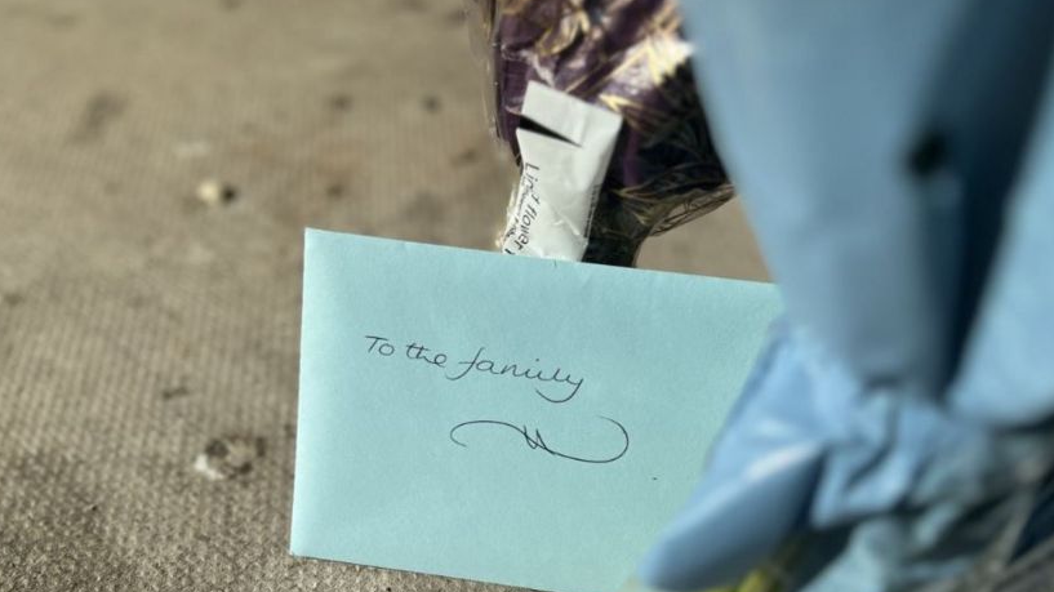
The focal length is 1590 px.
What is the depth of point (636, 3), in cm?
41.2
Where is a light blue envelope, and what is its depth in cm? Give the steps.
Location: (508, 408)
Edges: (298, 423), (738, 388)
Size in pixels = sqrt((738 - 298)**2 + (423 - 388)**2) = 441 px
True size ~ 14.2 cm
Distance = focal length * true size / size in pixels = 1590 * 14.2 / 441 = 51.2 cm
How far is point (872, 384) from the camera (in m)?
0.364
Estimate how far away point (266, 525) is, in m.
0.578
